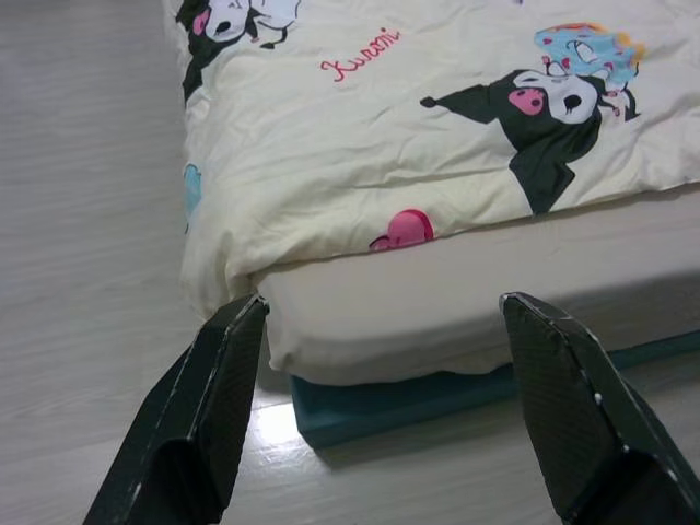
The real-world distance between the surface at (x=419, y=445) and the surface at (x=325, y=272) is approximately 47.6 cm.
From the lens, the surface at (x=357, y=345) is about 45.0 cm away.
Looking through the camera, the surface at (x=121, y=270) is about 91.1 cm away.
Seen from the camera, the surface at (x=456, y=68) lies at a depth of 53.3 cm.
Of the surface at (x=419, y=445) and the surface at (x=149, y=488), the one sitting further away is the surface at (x=419, y=445).
